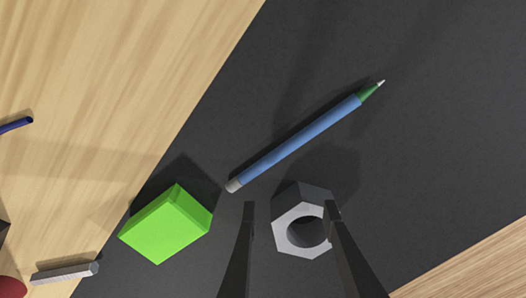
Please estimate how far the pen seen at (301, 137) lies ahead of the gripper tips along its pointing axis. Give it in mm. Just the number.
21
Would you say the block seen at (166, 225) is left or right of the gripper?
left
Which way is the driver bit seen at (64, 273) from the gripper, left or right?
left
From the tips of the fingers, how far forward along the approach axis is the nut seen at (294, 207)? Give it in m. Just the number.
0.006
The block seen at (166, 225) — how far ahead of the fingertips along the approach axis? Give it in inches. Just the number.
0.3
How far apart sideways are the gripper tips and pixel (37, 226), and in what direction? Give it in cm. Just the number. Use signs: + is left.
16.1
